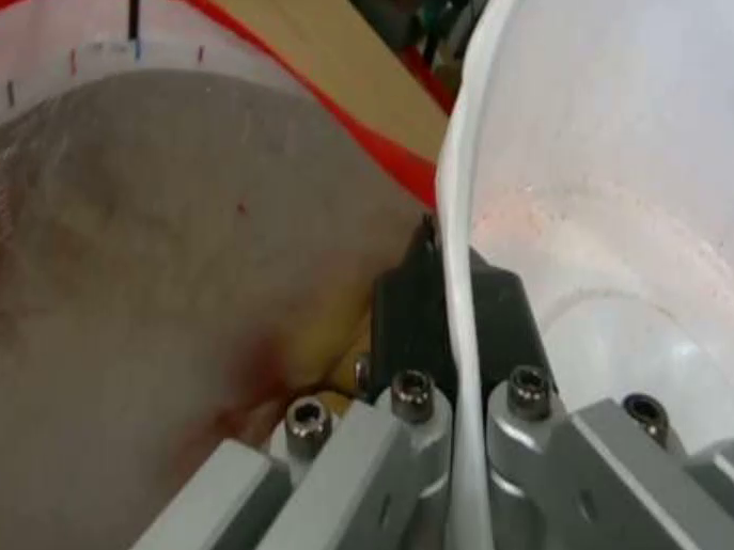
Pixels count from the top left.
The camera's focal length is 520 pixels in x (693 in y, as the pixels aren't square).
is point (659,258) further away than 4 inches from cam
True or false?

true

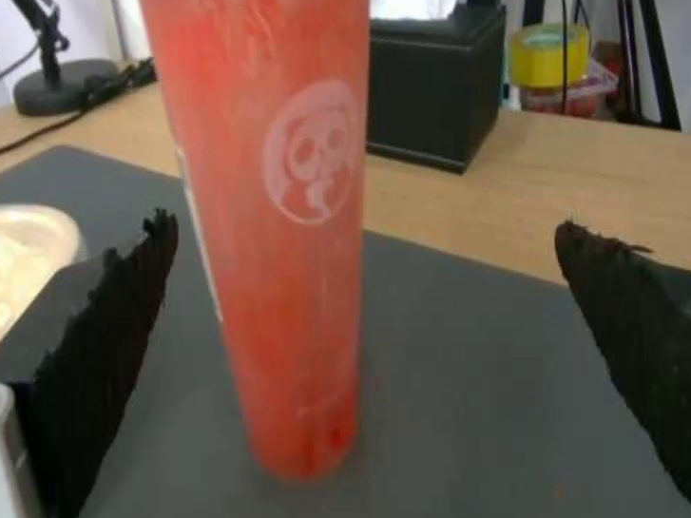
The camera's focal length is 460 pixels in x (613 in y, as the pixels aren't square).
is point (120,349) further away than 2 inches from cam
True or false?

true

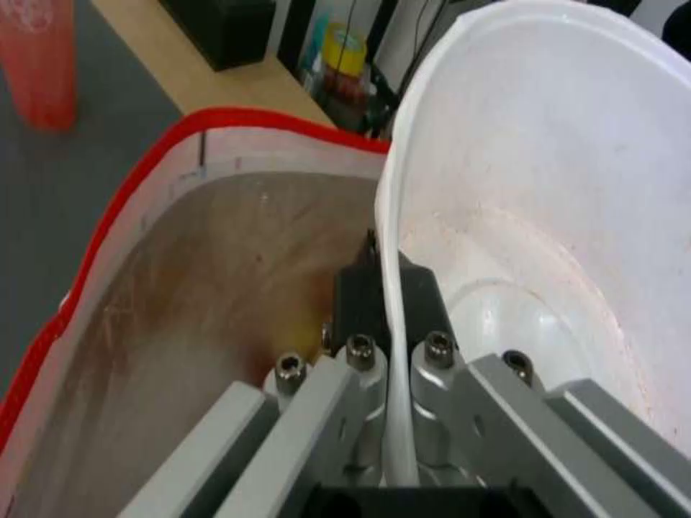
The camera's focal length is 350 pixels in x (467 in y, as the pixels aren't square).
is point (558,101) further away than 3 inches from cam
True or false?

true

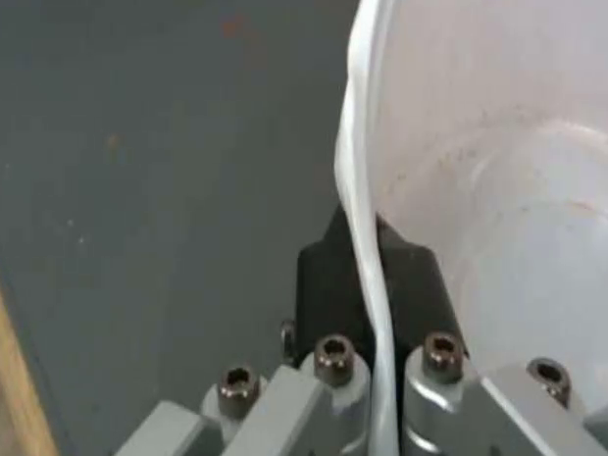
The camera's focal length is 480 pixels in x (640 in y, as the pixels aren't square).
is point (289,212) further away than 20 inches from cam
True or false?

false

